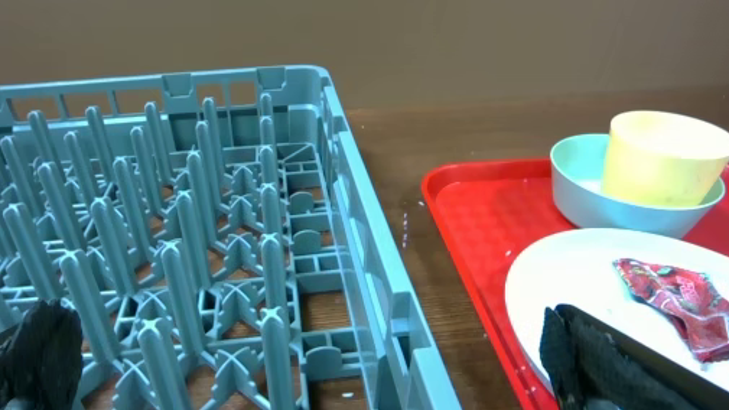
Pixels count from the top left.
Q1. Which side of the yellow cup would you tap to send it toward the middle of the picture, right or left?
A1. right

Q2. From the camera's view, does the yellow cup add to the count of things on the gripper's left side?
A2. no

